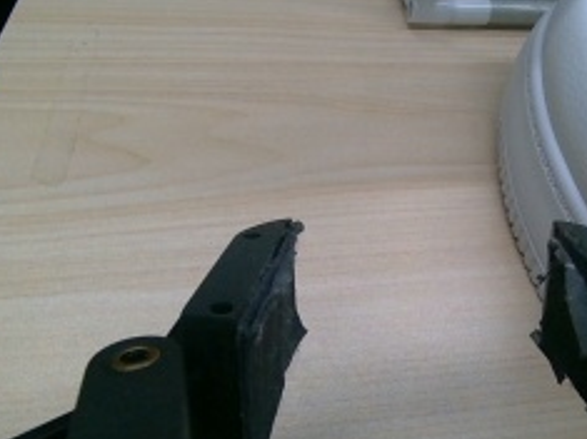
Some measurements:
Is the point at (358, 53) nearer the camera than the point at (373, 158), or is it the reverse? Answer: the point at (373, 158)
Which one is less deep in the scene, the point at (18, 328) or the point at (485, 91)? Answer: the point at (18, 328)
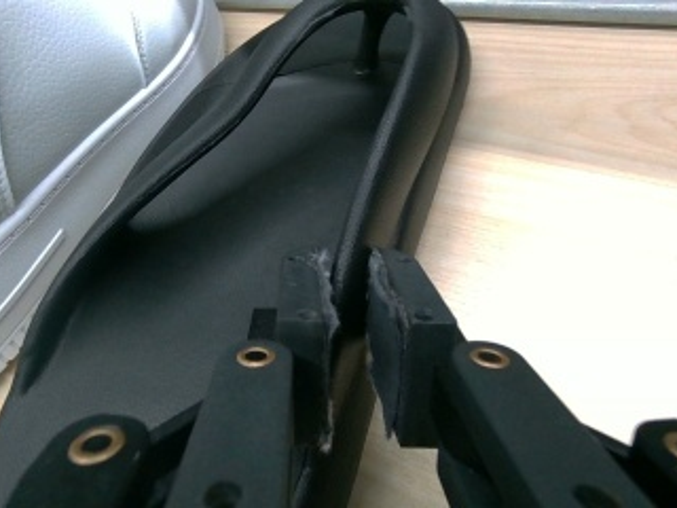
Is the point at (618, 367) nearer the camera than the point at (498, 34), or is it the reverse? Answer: the point at (618, 367)
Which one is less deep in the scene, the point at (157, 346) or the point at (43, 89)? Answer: the point at (157, 346)
